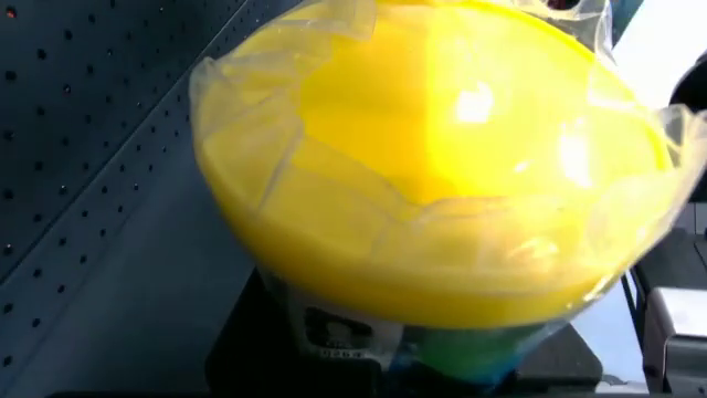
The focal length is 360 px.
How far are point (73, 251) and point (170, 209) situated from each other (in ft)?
0.251

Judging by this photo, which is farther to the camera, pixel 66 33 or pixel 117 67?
pixel 117 67

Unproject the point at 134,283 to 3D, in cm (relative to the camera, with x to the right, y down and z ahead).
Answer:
(-16.5, 5.6, 27.4)

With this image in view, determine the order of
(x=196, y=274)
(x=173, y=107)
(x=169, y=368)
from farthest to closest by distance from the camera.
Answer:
(x=173, y=107), (x=196, y=274), (x=169, y=368)

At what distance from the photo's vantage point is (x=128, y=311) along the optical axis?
0.260 meters

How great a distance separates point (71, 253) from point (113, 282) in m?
0.035

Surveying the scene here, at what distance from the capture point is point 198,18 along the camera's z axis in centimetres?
39.4

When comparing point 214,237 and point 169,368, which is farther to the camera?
point 214,237

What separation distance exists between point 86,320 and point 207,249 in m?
0.091

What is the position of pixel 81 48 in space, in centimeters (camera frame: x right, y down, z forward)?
(-19.7, -11.7, 26.2)

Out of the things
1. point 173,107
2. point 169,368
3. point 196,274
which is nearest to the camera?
point 169,368

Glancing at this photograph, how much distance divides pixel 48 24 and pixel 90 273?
0.175 m

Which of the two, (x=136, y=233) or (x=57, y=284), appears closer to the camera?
(x=57, y=284)

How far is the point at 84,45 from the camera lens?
265 millimetres

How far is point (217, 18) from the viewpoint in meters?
0.430

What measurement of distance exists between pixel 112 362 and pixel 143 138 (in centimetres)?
19.2

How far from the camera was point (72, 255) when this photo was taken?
0.266 m

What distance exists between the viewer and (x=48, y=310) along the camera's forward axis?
250mm

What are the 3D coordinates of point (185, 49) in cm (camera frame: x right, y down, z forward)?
(-17.6, -16.7, 37.8)

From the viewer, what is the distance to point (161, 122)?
13.97 inches

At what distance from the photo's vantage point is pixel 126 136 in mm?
315

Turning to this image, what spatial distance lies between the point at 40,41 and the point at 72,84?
3.1 cm

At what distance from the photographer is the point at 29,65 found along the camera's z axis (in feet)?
0.753
